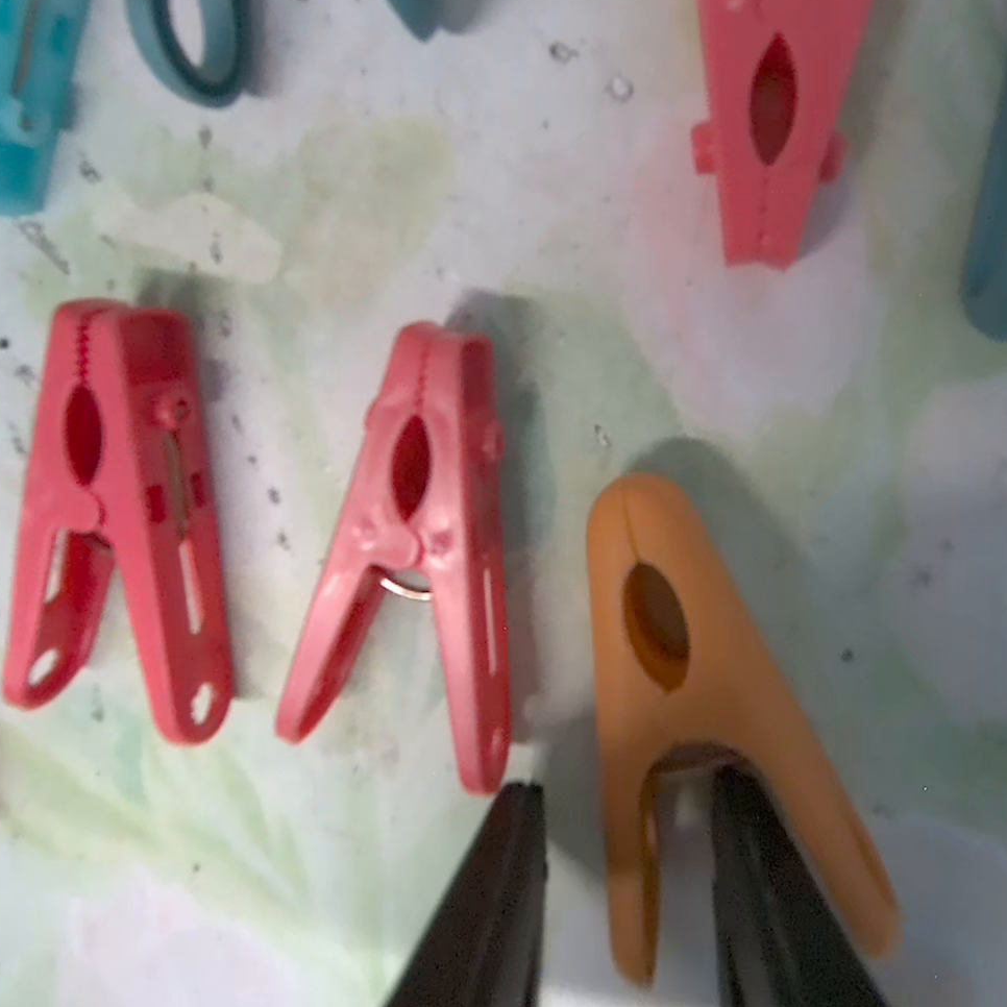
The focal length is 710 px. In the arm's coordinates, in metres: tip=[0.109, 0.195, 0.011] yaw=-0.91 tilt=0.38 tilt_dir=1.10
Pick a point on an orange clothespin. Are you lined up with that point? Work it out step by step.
Orange clothespin: pixel (688, 682)
Where the gripper would land: (613, 808)
Error right in the image ≈ 0.010 m
Error up in the image ≈ 0.021 m
Image right, in the arm's axes = (cos(yaw), sin(yaw)) = (cos(-0.91), sin(-0.91)) = (0.614, -0.790)
Image up, in the arm's axes = (-sin(yaw), cos(yaw)) = (0.790, 0.614)
Move = error right · image right + error up · image up = 0.010 · (0.614, -0.790) + 0.021 · (0.790, 0.614) = (0.023, 0.005) m
New position = tip + move = (0.109, 0.195) + (0.023, 0.005) = (0.132, 0.200) m
Distance to move = √(0.023² + 0.005²) = 0.024 m
Lined up (within 0.02 m)? 0.024 ≥ 0.02, so no
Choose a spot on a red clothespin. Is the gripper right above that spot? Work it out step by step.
Red clothespin: pixel (779, 22)
Where the gripper would land: (613, 808)
Error right in the image ≈ 0.018 m
Error up in the image ≈ 0.090 m
Image right, in the arm's axes = (cos(yaw), sin(yaw)) = (cos(-0.91), sin(-0.91)) = (0.614, -0.790)
Image up, in the arm's axes = (-sin(yaw), cos(yaw)) = (0.790, 0.614)
Move = error right · image right + error up · image up = 0.018 · (0.614, -0.790) + 0.090 · (0.790, 0.614) = (0.082, 0.041) m
New position = tip + move = (0.109, 0.195) + (0.082, 0.041) = (0.191, 0.236) m
Distance to move = √(0.082² + 0.041²) = 0.092 m
Lined up (within 0.02 m)? 0.092 ≥ 0.02, so no
